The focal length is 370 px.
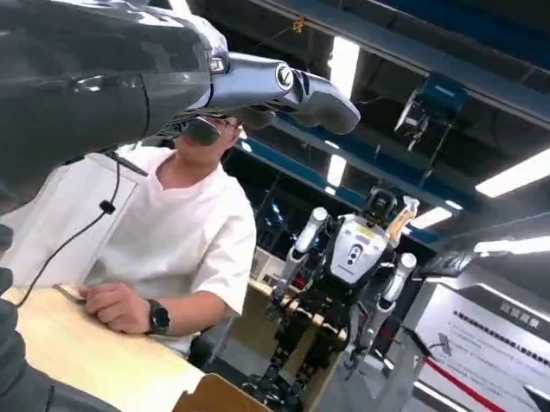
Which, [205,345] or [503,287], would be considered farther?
[503,287]

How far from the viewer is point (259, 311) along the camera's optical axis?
2.866m

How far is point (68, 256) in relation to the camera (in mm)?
627

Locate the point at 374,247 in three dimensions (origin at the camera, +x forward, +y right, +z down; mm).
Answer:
(2077, 553, 231)

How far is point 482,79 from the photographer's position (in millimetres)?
2283

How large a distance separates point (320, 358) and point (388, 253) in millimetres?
738

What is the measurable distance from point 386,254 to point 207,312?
155.9cm

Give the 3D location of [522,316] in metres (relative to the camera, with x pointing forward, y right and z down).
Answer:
(6.286, 4.165, 1.864)

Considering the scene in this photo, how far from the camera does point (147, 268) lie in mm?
892

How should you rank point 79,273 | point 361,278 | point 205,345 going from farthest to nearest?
1. point 361,278
2. point 205,345
3. point 79,273

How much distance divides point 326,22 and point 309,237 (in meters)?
1.460

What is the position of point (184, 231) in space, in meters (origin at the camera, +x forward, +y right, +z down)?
(0.912, -0.224, 0.062)

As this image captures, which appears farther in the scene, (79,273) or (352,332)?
(352,332)

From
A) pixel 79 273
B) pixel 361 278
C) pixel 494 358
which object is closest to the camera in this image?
pixel 79 273

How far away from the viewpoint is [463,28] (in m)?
2.229

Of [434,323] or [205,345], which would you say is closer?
[205,345]

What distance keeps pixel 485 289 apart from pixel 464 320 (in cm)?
66.6

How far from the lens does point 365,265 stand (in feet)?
6.763

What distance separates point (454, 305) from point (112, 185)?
272.80 inches

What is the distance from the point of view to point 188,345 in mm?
1002

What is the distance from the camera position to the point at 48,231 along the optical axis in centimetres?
56.0

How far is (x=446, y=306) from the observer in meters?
6.434

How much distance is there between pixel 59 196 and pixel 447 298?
698.2cm
